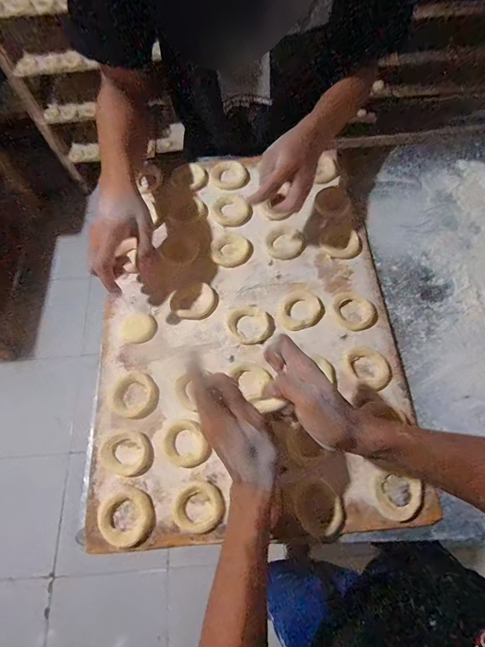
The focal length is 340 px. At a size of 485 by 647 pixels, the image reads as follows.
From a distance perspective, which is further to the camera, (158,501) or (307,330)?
(307,330)

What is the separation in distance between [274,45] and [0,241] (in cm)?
159.4

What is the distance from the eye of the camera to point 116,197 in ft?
1.41

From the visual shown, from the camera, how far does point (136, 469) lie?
430mm

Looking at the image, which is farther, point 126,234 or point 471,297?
point 471,297

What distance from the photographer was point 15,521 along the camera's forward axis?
4.498ft

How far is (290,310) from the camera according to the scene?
50.4cm

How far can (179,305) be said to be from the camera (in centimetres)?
51.2

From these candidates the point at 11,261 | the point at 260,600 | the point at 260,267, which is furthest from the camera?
the point at 11,261

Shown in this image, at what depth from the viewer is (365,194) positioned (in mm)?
595

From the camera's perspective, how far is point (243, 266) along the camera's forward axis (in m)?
0.54

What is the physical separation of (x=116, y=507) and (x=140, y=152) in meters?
0.57

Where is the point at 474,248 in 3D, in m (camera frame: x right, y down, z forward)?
(0.378, -0.121, 0.546)

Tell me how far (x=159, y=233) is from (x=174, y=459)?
0.36 metres

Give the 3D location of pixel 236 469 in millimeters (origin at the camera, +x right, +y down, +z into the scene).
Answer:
(-6, 142, 327)

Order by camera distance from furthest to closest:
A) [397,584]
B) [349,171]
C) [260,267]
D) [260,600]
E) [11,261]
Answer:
[11,261], [349,171], [260,267], [397,584], [260,600]

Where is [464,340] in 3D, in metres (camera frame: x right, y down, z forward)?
(0.322, 0.024, 0.487)

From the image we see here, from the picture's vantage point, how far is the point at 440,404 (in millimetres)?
454

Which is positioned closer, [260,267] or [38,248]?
[260,267]

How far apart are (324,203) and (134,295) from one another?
1.163ft

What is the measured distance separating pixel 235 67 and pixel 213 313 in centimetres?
38.6

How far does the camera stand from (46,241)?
5.759 ft

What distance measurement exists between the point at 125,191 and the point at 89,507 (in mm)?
401
